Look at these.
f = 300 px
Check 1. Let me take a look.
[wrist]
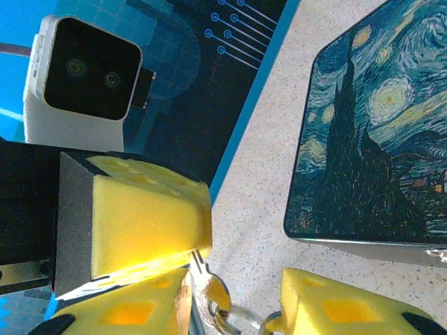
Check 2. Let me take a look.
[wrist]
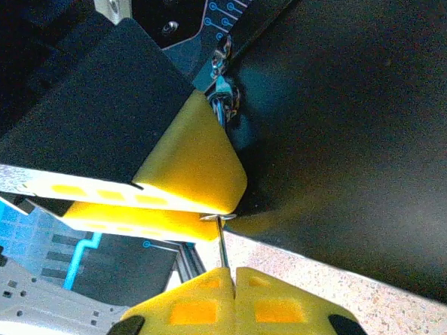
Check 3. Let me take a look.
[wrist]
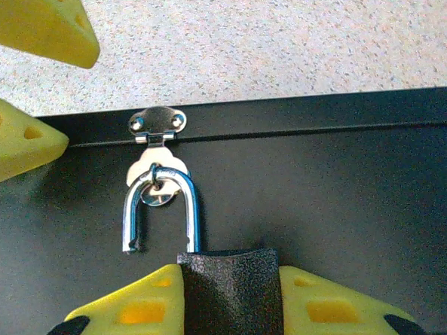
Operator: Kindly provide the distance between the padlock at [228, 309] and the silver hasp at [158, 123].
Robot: about 7.0cm
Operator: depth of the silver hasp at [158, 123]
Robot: about 11.3cm
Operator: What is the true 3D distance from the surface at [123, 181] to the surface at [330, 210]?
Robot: about 7.5cm
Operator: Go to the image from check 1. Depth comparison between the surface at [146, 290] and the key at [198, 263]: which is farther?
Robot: the key at [198, 263]
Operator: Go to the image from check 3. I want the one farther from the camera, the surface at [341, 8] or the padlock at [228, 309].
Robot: the surface at [341, 8]
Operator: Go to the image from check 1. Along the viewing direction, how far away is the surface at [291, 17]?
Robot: about 67.3cm
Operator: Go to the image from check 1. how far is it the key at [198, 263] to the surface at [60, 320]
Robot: about 4.3cm
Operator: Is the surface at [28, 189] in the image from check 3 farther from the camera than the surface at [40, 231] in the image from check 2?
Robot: nope
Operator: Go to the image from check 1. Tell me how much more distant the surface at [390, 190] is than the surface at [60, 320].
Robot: about 9.4cm
